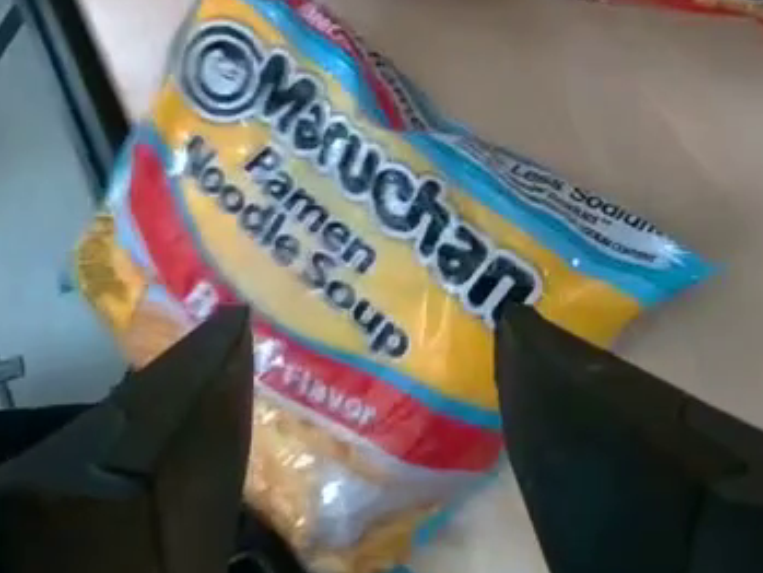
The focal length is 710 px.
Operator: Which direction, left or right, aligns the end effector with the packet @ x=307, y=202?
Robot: Left!
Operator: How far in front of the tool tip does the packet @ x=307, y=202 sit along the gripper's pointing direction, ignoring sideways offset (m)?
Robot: Approximately 0.051 m.
